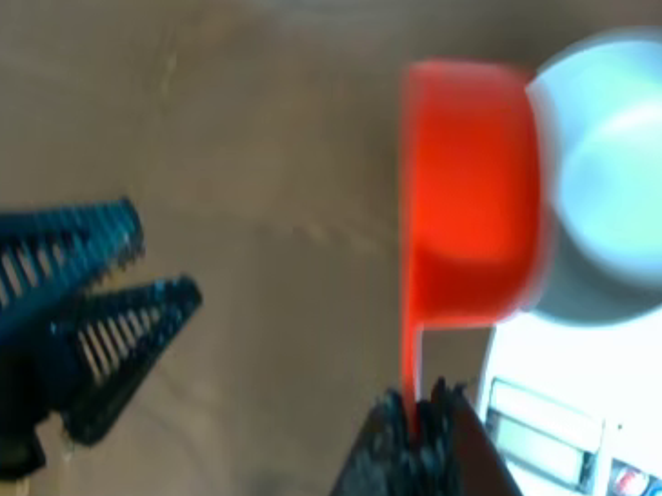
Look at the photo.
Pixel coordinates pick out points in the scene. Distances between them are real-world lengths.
How far off is the spot at pixel (477, 229) from the spot at pixel (211, 189)? Round it. Tell me briefly. They're about 25 inches apart.
Tell me the distance from the camera to the spot at pixel (477, 229). Round it. Tell me briefly. I'd estimate 4 inches.
what is distance of the spot at pixel (484, 404) to the camera
Round it. Tell me briefly. It's 13 inches away.
Would you say the spot at pixel (559, 304) sits under 5 inches away from the camera? Reply YES or NO. NO.
distance camera the spot at pixel (628, 119)
Round it. Tell me briefly. Close to 10 inches.
Measure how far the spot at pixel (484, 404) and the spot at pixel (60, 400) are from each other. Round it. Tell me briefly. Approximately 8 inches.
How far is the spot at pixel (559, 304) to the spot at pixel (406, 89)? Round it. Tell me briefly. I get 10 inches.
How far into the scene is the spot at pixel (60, 400), counting from the camera? Round it. Tell me briefly. Estimated at 10 inches.
